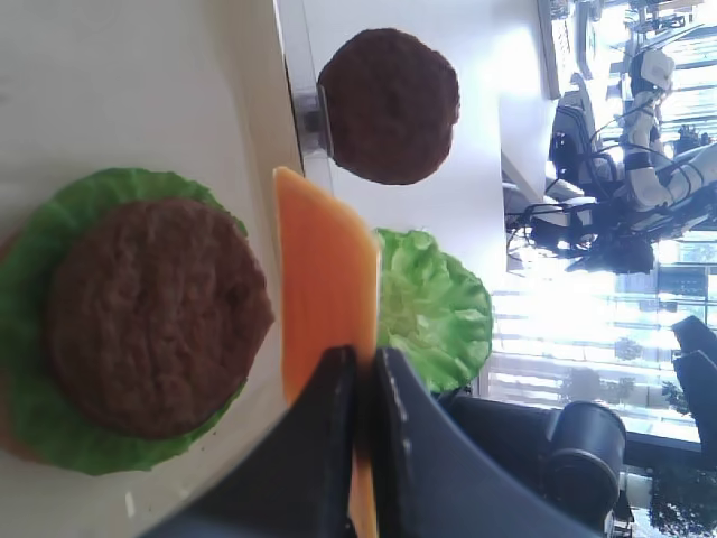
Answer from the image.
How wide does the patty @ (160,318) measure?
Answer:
3 in.
